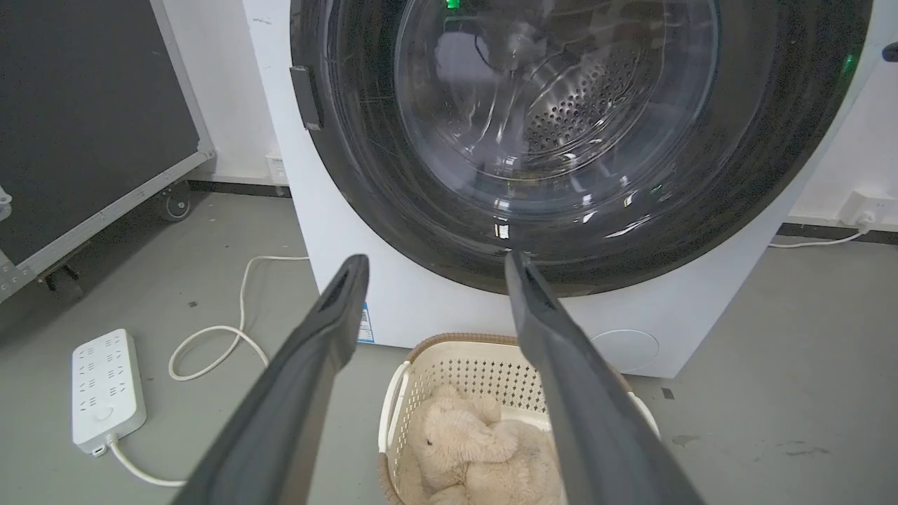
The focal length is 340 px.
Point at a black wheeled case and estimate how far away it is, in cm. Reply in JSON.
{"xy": [85, 105], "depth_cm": 71.1}
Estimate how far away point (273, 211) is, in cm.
108.6
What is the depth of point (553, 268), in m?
0.41
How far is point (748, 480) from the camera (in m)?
0.47
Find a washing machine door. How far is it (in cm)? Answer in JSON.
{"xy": [365, 176], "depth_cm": 38.8}
